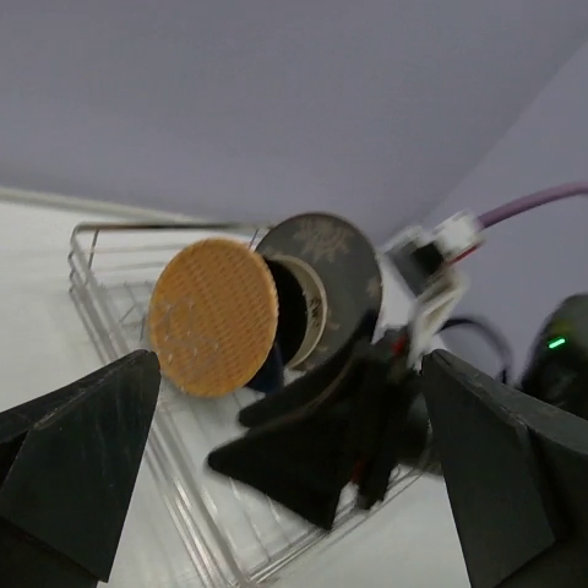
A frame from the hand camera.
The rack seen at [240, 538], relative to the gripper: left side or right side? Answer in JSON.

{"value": "left"}

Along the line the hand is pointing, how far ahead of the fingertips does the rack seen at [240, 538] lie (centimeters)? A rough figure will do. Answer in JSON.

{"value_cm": 4}

